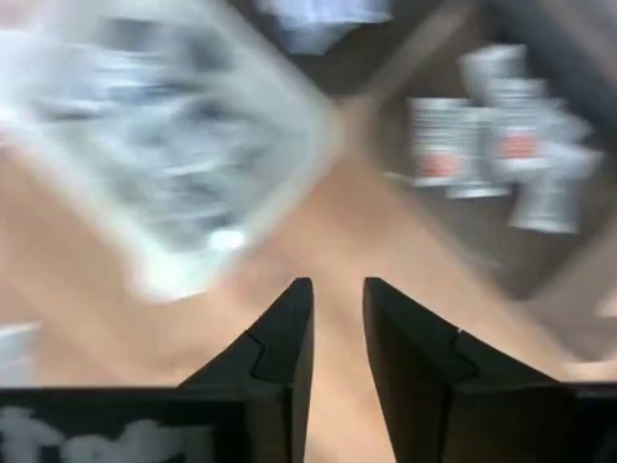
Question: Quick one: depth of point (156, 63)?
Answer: 27.0 centimeters

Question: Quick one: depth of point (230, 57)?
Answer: 27.7 centimeters

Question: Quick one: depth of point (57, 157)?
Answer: 27.8 centimeters

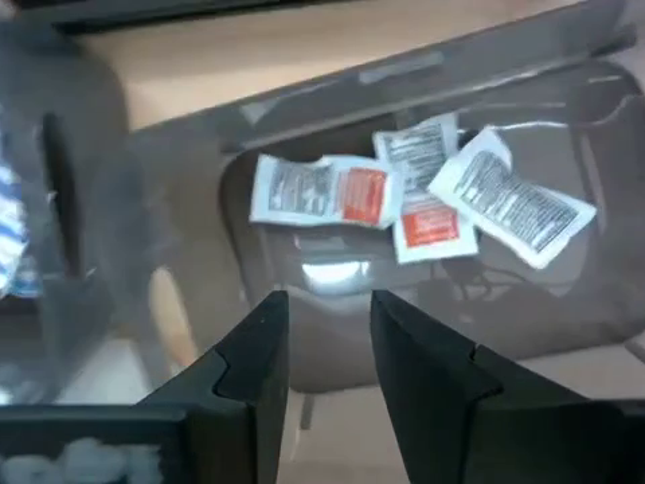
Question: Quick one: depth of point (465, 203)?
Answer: 18.7 centimeters

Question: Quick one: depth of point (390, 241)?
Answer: 19.6 centimeters

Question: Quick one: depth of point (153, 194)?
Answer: 19.4 centimeters

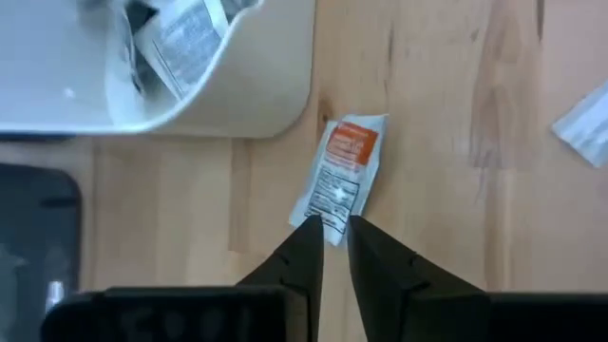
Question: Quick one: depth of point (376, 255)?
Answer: 7.5 centimeters

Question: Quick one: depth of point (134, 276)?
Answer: 18.8 centimeters

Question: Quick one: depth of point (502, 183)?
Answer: 12.9 centimeters

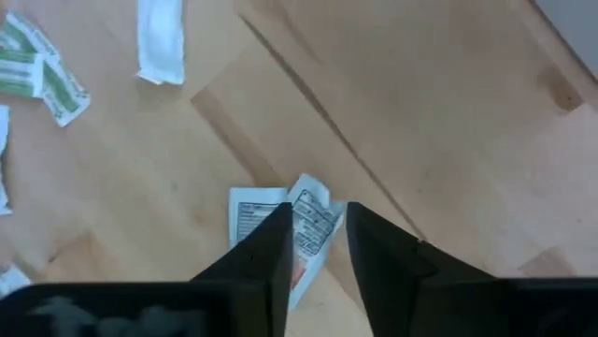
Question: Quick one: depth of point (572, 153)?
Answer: 12.7 centimeters

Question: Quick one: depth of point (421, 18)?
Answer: 12.8 centimeters

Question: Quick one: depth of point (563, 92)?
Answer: 12.5 centimeters

